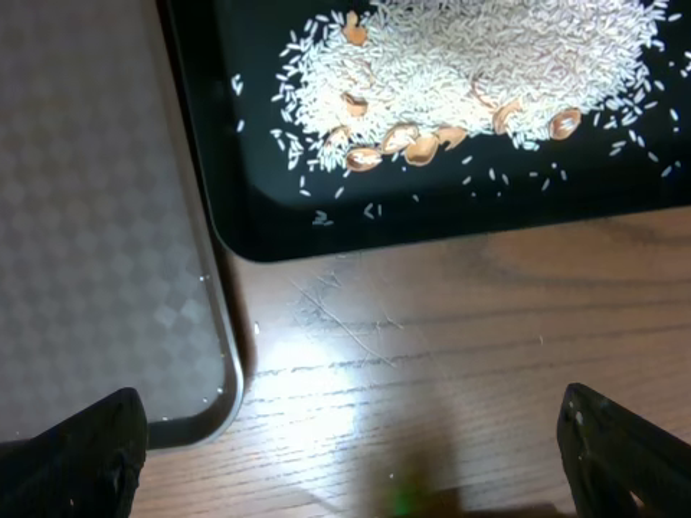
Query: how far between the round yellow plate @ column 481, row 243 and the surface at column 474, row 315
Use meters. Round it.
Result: This photo doesn't show any round yellow plate.
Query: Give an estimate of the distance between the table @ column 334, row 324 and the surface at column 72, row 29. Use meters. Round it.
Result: ~0.22 m
